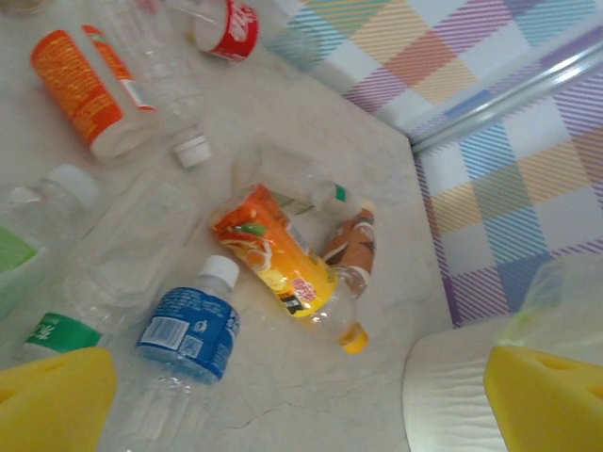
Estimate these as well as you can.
**Relative to the orange-label bottle at pixel (274, 255), is the gripper positioned on the left or the right in this image?**
right

**If we want the gripper closer to the blue-label bottle at pixel (184, 330), do we nudge it right or left?**
left

**In the displayed image, does the blue-label bottle at pixel (184, 330) lie down or up relative to the orange-label bottle at pixel (274, 255)?**
down

**Would the gripper's fingertips stop short of the blue-label bottle at pixel (184, 330) on a forward move of 6 inches? Yes or no?**
no

